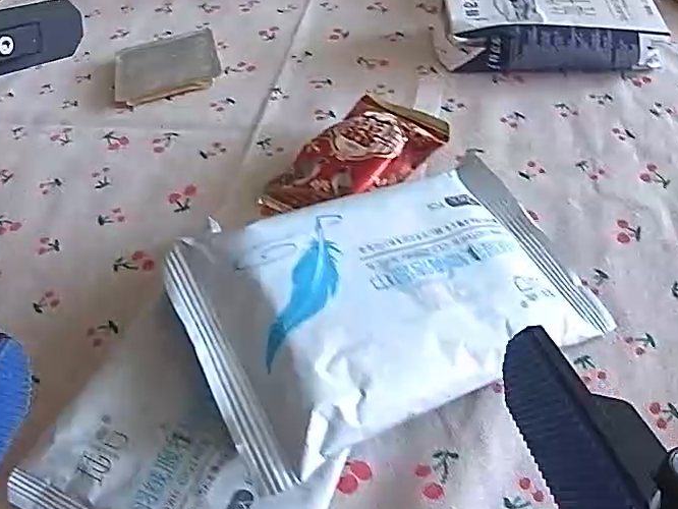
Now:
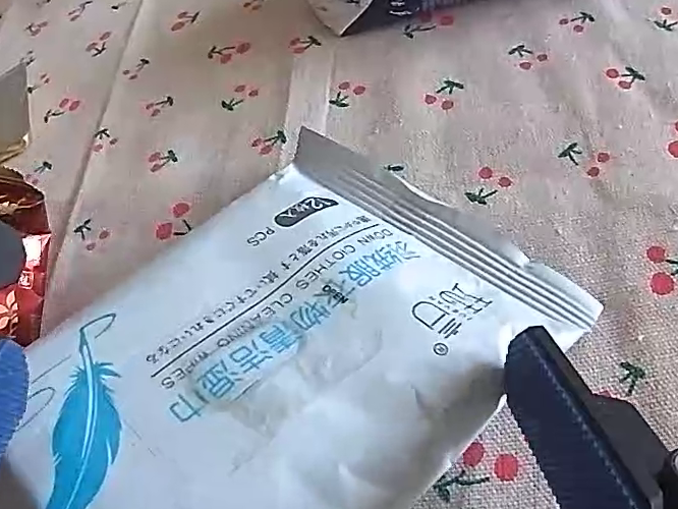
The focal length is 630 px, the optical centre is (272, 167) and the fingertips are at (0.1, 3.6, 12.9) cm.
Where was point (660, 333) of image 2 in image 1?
[618, 263]
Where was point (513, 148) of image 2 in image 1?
[549, 156]
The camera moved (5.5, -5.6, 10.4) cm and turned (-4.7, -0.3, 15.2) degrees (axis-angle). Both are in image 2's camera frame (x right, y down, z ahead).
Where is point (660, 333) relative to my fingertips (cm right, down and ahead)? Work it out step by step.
Same point in image 1: (618, 263)
Lens distortion: too large to triangulate
Depth ≈ 11.9 cm
Right of the camera ≈ 8.8 cm
Down from the camera ≈ 3.8 cm
Offset = (right, down, depth) - fingertips = (8.8, 3.8, 11.9) - (0.1, 3.6, 12.9) = (8.7, 0.2, -1.0) cm
Between the fingers? no
